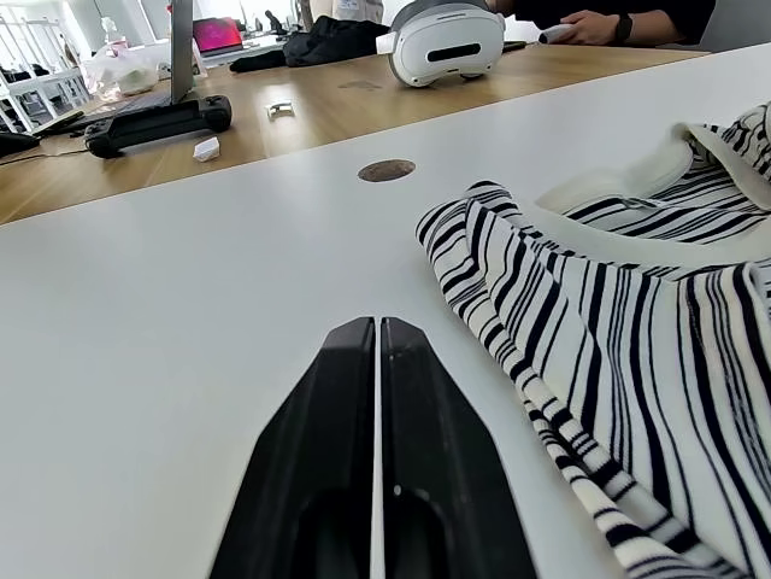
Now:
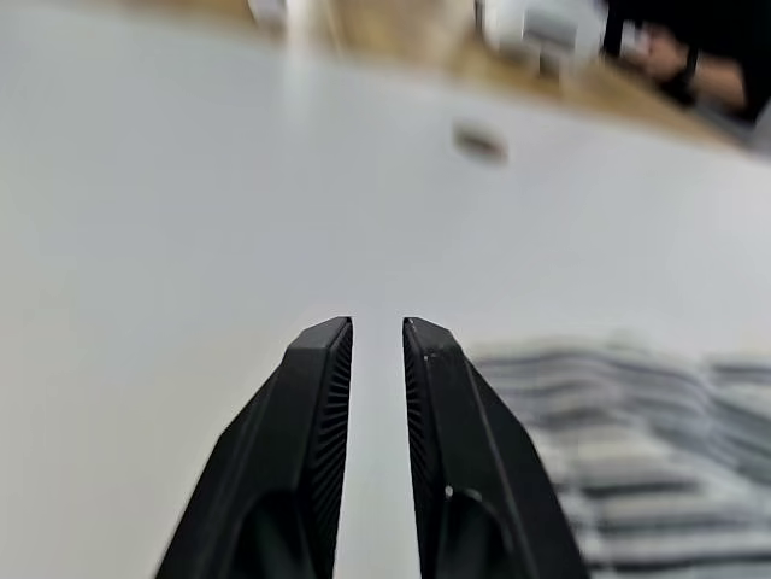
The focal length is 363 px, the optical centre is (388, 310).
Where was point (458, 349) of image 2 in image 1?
on the gripper
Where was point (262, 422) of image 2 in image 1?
on the gripper
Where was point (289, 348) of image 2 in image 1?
on the gripper
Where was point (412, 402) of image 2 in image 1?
on the gripper
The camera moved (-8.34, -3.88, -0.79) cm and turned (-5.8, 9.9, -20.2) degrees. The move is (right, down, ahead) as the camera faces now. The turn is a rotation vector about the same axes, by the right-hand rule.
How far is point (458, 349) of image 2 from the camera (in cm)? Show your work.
In image 1: it moves with the camera, so can't triangulate
Depth by eye ≈ 7.9 cm
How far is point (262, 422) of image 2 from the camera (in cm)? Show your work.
In image 1: it moves with the camera, so can't triangulate
Depth by eye ≈ 6.1 cm
